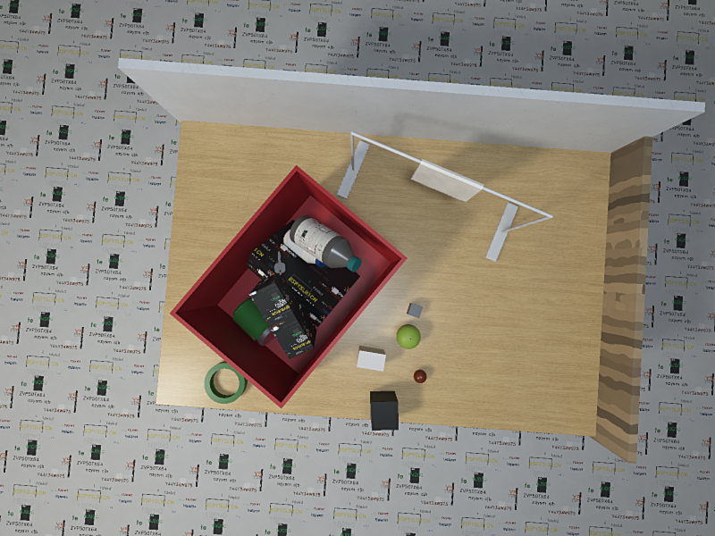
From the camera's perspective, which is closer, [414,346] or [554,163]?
[414,346]

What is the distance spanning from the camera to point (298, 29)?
1.588 m

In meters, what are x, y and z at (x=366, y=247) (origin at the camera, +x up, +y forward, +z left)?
(0.054, 0.934, -0.025)

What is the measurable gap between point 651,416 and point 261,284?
1.819m

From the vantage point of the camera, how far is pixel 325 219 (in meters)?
0.935

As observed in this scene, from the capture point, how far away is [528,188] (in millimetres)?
943

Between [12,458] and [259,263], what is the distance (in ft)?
5.602

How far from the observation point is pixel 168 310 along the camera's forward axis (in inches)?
36.59

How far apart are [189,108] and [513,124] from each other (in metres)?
0.792

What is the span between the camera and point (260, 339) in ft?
2.767

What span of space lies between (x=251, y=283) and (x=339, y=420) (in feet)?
2.953

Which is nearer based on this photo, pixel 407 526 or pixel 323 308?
pixel 323 308

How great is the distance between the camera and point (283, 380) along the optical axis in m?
0.816

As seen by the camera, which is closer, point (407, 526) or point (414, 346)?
point (414, 346)

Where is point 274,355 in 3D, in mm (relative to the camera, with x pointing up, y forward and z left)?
(-229, 914, 217)

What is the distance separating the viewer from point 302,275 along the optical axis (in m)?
0.813

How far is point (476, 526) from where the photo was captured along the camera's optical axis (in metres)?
1.528
